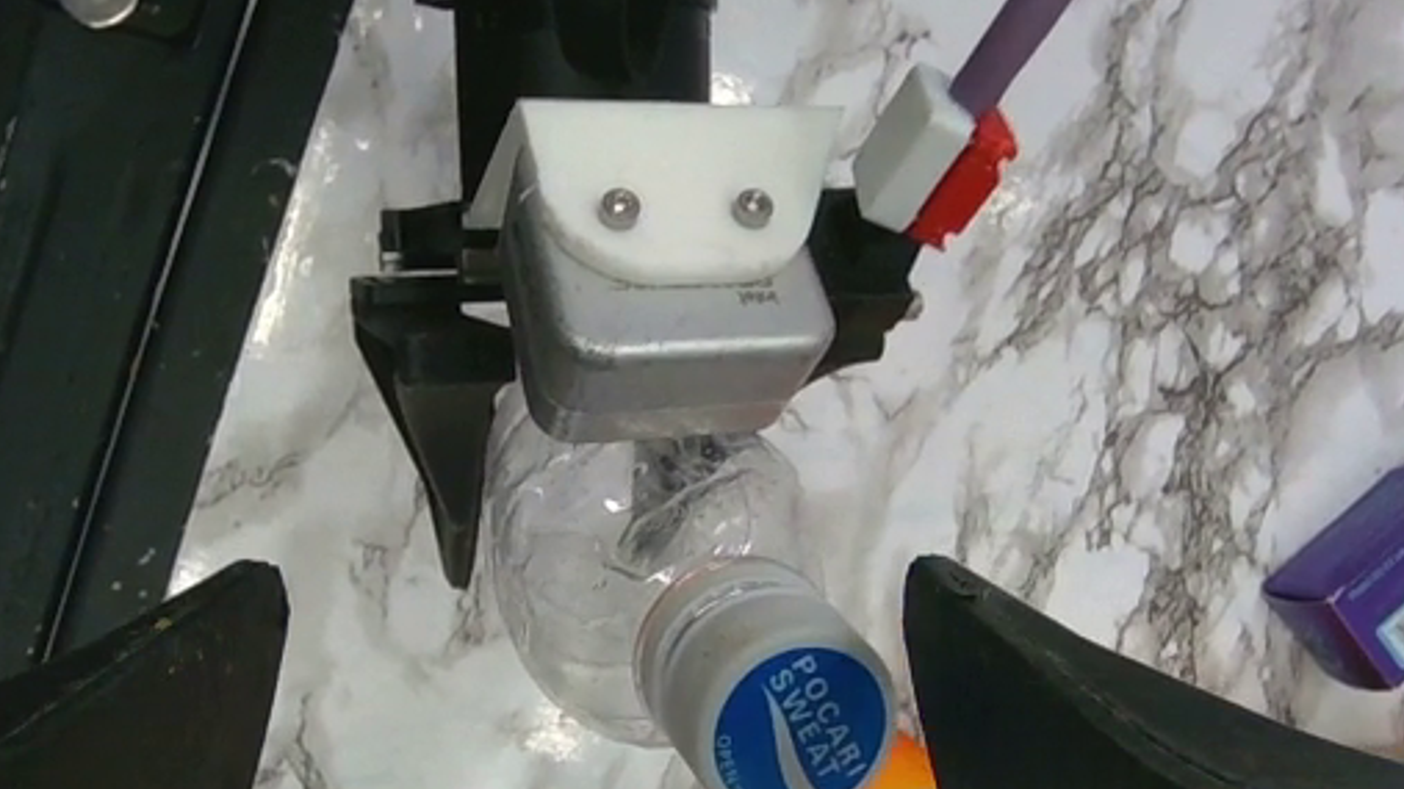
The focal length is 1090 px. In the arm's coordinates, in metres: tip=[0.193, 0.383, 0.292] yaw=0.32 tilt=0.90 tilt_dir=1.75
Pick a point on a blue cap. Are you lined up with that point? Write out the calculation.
Blue cap: pixel (779, 701)
Going straight down, the gripper lands at: (562, 563)
Offset right in the image ≈ 0.023 m
Offset up in the image ≈ -0.015 m
Image right, in the arm's axes = (cos(yaw), sin(yaw)) = (cos(0.32), sin(0.32)) = (0.949, 0.315)
Image up, in the arm's axes = (-sin(yaw), cos(yaw)) = (-0.315, 0.949)
Move = offset right * image right + offset up * image up = 0.023 * (0.949, 0.315) + (-0.015) * (-0.315, 0.949) = (0.027, -0.007) m
New position = tip + move = (0.193, 0.383) + (0.027, -0.007) = (0.220, 0.376) m
Distance to move = sqrt(0.027^2 + (-0.007)^2) = 0.028 m
Lined up (within 0.02 m)? 0.028 >= 0.02, so no
